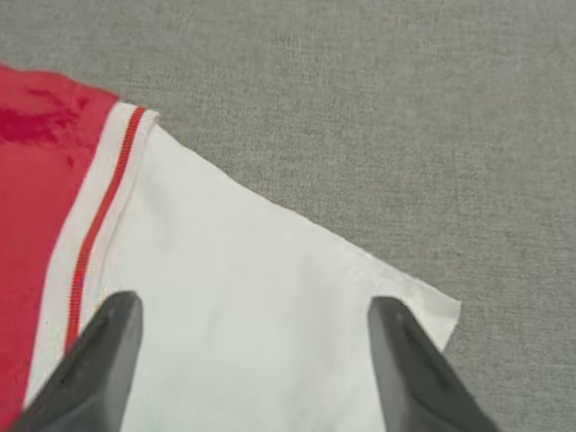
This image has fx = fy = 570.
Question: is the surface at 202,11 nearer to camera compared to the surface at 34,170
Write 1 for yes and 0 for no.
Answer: 0

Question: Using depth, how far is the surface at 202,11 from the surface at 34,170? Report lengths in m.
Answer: 0.106 m.

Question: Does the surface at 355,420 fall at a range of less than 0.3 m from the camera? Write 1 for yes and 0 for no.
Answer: 1

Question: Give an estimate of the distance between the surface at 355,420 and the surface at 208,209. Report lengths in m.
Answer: 0.083 m.

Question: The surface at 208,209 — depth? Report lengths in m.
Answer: 0.194 m.

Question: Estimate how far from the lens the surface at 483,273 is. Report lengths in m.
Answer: 0.197 m.

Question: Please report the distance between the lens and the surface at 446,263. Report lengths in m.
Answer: 0.197 m.

